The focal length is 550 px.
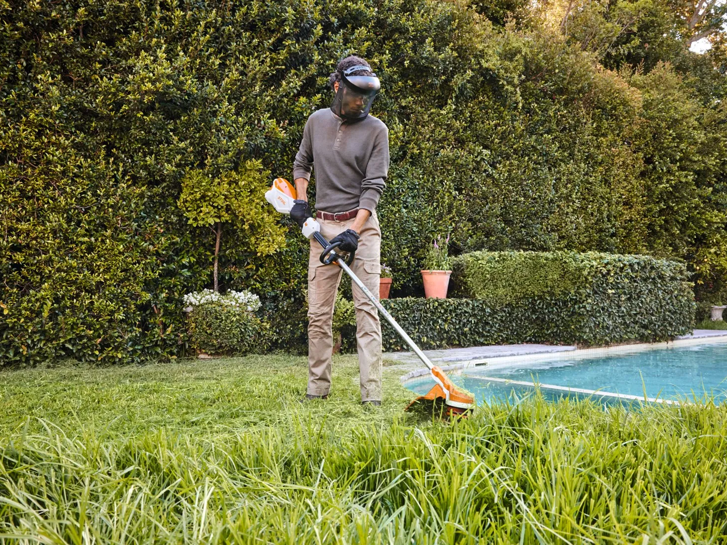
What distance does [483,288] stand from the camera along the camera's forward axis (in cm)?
761

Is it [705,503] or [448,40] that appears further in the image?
[448,40]

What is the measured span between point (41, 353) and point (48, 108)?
2.29 meters

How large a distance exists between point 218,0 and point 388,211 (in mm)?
3292

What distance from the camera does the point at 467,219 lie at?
28.2ft

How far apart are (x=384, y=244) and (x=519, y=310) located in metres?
2.18

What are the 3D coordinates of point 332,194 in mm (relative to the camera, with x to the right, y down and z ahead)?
(-209, -533, 3742)

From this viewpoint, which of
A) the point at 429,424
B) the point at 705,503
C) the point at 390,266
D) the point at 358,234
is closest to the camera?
the point at 705,503

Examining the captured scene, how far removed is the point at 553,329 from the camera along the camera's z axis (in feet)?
25.9

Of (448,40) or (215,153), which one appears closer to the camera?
(215,153)

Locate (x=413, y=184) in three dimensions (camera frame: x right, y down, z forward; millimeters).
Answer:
(727, -1282, 7924)

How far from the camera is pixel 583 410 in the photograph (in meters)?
2.56

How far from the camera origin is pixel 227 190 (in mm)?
5881

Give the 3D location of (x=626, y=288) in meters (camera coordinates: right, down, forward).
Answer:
(3.88, 0.23, 8.01)

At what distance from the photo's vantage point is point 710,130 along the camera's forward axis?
11.7 metres

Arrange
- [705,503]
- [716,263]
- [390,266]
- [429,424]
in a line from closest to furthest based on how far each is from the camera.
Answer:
[705,503], [429,424], [390,266], [716,263]

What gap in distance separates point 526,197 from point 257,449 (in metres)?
8.01

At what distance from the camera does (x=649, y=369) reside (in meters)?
6.19

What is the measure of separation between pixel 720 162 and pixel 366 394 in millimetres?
11863

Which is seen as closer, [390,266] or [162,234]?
[162,234]

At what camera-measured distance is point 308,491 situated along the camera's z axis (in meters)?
1.64

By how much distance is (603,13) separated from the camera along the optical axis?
521 inches

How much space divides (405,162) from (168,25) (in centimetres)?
352
